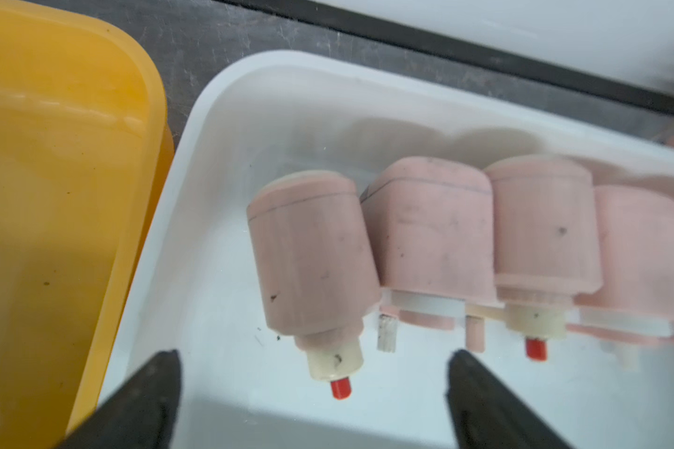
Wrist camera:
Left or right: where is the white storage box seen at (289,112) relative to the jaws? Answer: left
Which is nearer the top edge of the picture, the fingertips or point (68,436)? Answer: the fingertips
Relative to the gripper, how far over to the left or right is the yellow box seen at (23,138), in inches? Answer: left by 7.5 in
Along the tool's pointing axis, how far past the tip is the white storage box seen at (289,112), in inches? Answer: 5.3 in
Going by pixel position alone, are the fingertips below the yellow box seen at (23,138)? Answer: yes
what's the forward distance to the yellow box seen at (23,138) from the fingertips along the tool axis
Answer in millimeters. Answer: 133 mm
